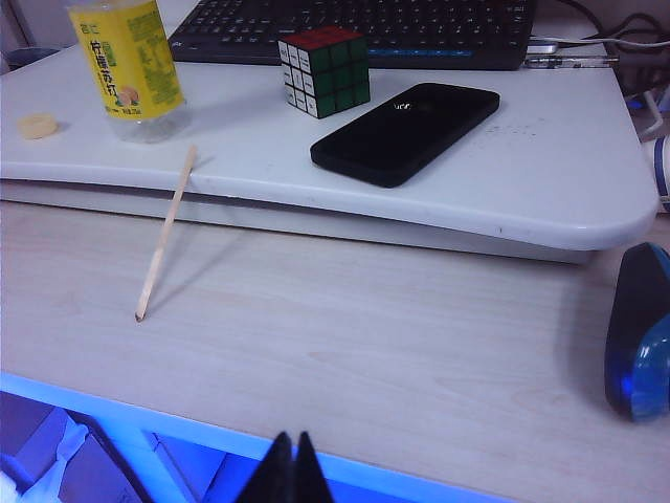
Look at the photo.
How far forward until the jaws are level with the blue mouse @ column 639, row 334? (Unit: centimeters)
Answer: approximately 10.5 centimeters
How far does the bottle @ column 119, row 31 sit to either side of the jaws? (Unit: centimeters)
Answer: 16.5 centimeters to the left
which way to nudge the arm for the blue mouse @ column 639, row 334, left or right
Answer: right
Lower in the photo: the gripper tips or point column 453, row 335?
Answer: the gripper tips
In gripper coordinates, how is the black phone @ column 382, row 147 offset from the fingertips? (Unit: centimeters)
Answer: 3.3 centimeters to the right / 3.5 centimeters down / 27.2 centimeters forward
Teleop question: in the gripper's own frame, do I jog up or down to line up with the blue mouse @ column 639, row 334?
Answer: down
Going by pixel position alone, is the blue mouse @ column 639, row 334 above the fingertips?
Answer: yes
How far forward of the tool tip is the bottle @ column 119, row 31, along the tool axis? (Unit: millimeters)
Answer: approximately 327 millimeters
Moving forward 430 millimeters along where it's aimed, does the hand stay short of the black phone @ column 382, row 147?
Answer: no
